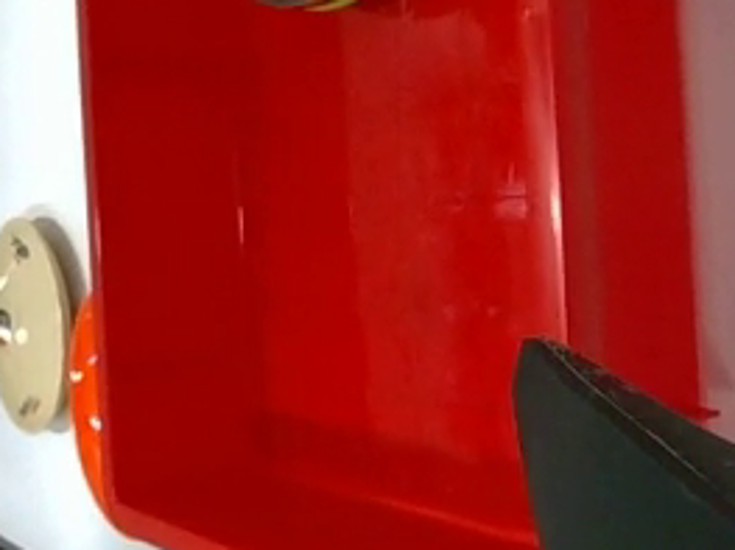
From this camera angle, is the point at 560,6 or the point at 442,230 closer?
the point at 560,6

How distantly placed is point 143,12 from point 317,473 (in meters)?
0.228

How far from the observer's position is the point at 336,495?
0.483 m

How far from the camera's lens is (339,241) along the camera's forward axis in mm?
475

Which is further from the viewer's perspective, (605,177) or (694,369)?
(694,369)

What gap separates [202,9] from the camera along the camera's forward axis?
1.704 ft

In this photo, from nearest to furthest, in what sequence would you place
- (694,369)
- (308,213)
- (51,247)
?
(694,369)
(308,213)
(51,247)

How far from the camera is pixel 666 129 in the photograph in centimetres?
32.9

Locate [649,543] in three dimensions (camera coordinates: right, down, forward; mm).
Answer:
(25, 24, 104)

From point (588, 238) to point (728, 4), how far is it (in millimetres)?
92

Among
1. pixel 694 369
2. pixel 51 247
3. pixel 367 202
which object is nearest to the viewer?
pixel 694 369

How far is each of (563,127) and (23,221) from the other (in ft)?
1.789

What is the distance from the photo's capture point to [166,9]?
510 millimetres

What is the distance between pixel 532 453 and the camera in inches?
5.68

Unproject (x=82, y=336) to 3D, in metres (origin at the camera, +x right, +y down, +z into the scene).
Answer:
(-0.178, 0.038, 0.669)

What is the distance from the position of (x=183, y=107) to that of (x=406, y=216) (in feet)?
0.463

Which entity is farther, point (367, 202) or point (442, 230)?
point (367, 202)

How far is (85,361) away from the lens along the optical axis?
67.0cm

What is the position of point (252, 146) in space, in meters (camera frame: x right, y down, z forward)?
(-0.056, -0.062, 0.523)

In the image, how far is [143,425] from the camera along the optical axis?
50.8cm

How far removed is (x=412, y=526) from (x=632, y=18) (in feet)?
0.699

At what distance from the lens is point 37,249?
73.5 centimetres

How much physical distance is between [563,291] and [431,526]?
0.174 m
